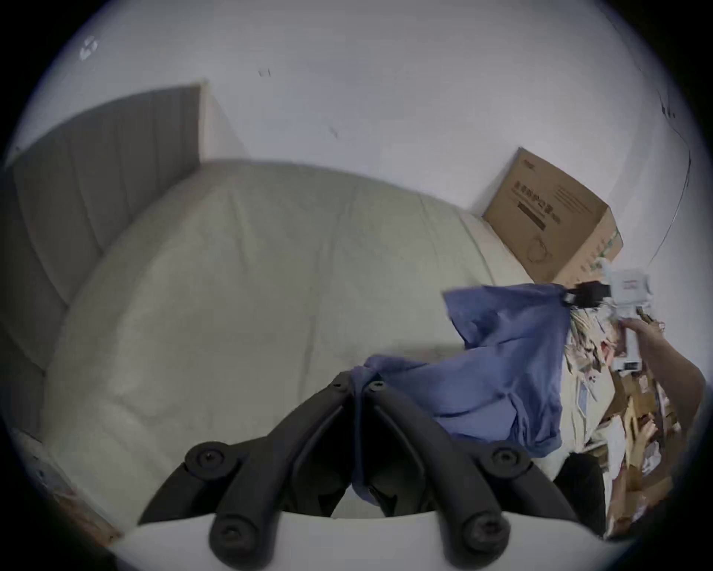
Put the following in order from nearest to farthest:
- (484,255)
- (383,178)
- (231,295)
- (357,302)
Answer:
1. (231,295)
2. (357,302)
3. (484,255)
4. (383,178)

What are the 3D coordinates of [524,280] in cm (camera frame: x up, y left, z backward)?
(2.3, -66.6, -67.1)

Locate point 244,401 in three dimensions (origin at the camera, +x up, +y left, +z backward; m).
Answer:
(-0.144, 0.141, -0.216)

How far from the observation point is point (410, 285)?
442 millimetres

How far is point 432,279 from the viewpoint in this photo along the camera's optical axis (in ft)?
1.578

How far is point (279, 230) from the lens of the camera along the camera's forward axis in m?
0.448

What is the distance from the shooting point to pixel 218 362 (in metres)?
0.236

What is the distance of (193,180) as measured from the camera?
1.757ft

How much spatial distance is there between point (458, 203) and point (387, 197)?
1.717 feet

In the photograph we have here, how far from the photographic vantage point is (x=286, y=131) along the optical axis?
691 mm

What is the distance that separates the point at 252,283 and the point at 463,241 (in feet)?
2.293

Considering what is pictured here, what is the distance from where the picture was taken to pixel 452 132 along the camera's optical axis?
731mm

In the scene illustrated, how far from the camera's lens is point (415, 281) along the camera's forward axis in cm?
45.6

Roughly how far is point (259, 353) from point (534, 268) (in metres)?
1.053

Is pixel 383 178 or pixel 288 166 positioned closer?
pixel 288 166

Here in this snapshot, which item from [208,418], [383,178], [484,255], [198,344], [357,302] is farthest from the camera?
[383,178]

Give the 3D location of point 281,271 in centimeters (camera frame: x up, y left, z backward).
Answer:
(2.8, 13.8, -37.1)

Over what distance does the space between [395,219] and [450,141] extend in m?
0.571

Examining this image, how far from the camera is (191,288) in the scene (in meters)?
0.291

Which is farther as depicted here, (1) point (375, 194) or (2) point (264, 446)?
(1) point (375, 194)

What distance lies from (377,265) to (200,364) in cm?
38.1

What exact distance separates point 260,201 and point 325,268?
1.007 ft

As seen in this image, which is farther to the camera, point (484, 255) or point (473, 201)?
point (473, 201)
